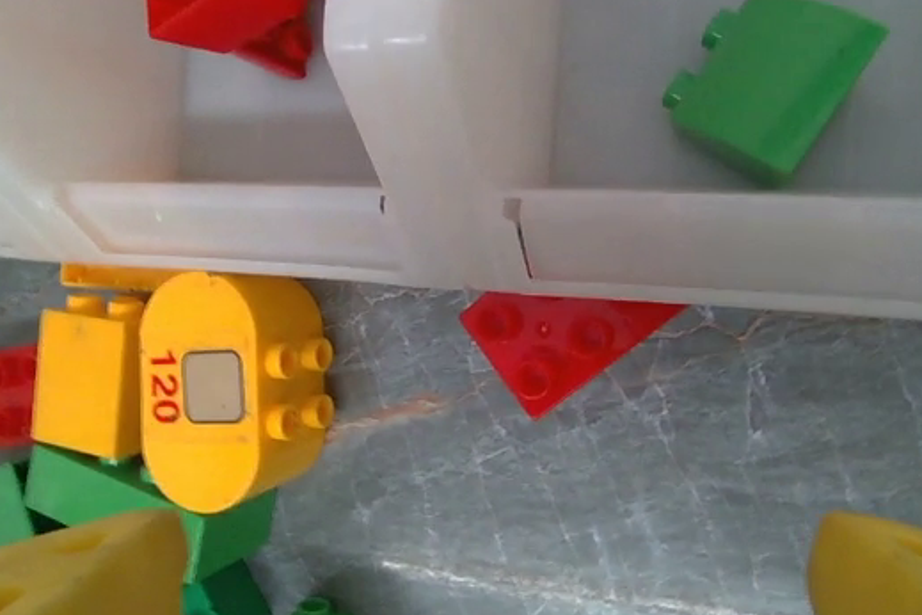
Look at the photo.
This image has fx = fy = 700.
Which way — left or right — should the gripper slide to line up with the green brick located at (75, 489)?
left
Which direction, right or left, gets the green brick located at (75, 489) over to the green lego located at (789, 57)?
right
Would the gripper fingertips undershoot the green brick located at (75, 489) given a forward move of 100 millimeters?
No.
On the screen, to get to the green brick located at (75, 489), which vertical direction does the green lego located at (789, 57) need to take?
down
